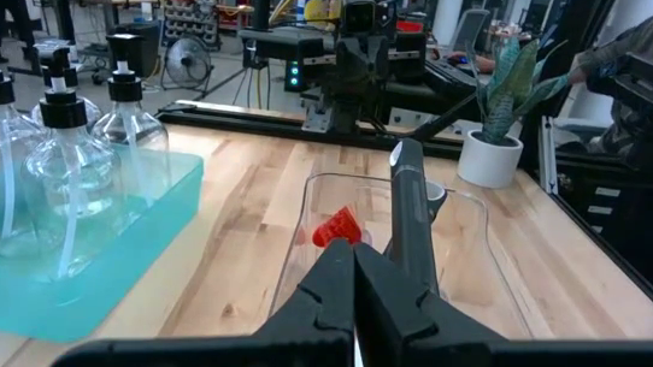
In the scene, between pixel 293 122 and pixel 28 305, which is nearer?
pixel 28 305

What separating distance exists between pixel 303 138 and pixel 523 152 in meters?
0.406

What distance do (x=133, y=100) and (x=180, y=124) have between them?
0.994 ft

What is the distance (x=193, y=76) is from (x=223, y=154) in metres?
2.966

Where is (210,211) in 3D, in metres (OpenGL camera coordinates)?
(-0.139, -0.033, -0.461)

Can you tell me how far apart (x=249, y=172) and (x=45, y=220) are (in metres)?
0.257

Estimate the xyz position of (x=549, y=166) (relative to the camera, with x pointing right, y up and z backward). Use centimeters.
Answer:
(37.3, 2.8, -65.4)

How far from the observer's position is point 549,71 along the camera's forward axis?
0.682 m

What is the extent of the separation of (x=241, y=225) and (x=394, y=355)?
0.391 meters

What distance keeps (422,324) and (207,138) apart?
620 millimetres

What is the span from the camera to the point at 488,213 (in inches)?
21.11

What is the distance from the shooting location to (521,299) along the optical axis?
15.45 inches

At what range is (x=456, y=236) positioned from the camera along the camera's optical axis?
475mm

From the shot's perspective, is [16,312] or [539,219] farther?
[539,219]

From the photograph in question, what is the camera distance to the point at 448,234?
478mm

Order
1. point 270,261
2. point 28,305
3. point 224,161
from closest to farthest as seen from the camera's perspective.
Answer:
point 28,305, point 270,261, point 224,161

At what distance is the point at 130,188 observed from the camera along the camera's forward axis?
16.67 inches

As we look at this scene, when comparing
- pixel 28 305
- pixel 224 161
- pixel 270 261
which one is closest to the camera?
pixel 28 305

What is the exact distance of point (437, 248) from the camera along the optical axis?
0.450 m

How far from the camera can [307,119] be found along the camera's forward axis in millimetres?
700

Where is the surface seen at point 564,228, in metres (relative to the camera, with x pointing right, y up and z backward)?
(0.318, -0.060, -0.523)

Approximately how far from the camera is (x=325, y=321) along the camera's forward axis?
62 mm

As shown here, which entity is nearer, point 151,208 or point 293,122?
point 151,208
